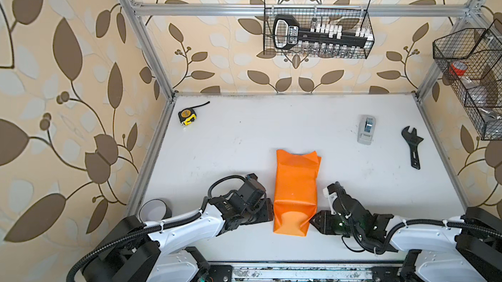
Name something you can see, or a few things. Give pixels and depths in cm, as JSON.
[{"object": "side wire basket", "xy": [492, 75], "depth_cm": 81.3}, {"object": "black adjustable wrench", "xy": [412, 137], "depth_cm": 105.8}, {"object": "red capped plastic bottle", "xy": [458, 68], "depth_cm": 89.1}, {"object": "yellow tape measure", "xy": [186, 116], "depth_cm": 110.2}, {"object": "socket set rail", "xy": [288, 35], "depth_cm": 86.2}, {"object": "back wire basket", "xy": [294, 26], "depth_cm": 83.2}]
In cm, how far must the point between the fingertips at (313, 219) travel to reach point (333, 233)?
10.3
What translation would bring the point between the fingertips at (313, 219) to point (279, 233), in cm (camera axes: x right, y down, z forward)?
-11.0, 4.0, -1.3
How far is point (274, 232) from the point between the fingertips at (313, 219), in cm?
13.1
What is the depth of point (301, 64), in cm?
113.7
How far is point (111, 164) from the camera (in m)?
0.860
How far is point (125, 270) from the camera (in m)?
0.421
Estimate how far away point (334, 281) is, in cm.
76.4
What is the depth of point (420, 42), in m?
1.045
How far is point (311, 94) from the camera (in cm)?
126.4
